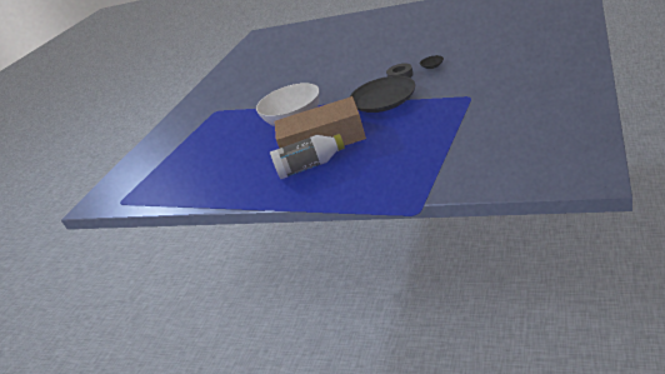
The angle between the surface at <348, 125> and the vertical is 1 deg.
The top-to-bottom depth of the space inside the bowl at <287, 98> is 50 mm.
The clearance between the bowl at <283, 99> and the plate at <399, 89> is 65 mm.
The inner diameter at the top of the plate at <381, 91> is 143 mm.
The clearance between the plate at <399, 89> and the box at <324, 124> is 16 mm.
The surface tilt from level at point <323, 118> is 1 deg.
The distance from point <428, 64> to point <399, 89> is 130 mm.
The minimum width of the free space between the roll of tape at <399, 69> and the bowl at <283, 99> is 170 mm.
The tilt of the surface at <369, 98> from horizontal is 2 deg.
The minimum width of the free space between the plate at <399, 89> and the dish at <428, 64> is 70 mm.
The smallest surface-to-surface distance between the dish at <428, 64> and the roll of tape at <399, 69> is 21 mm.
